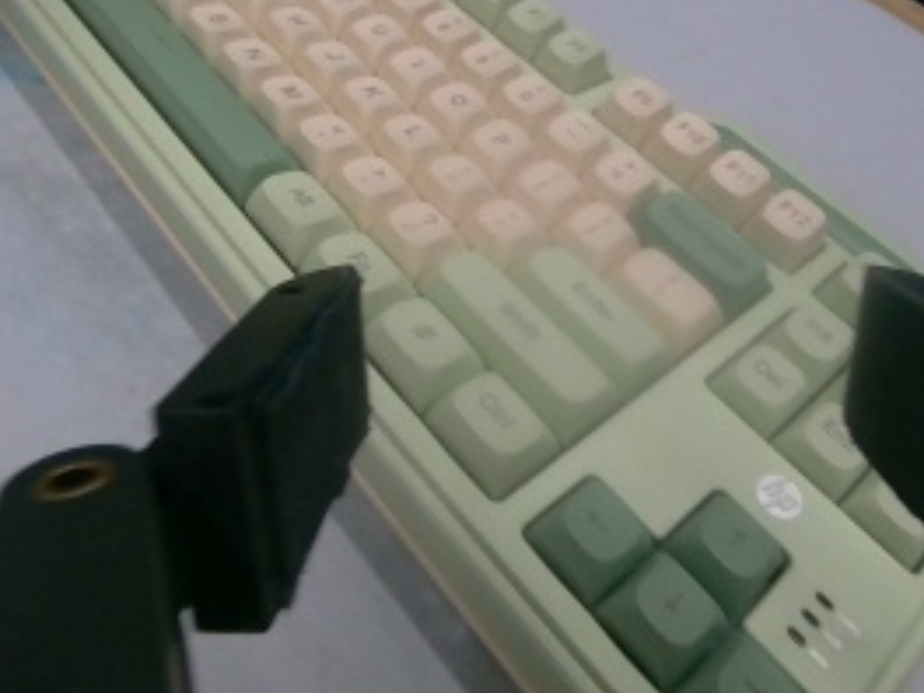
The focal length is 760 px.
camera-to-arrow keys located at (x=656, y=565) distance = 5 inches
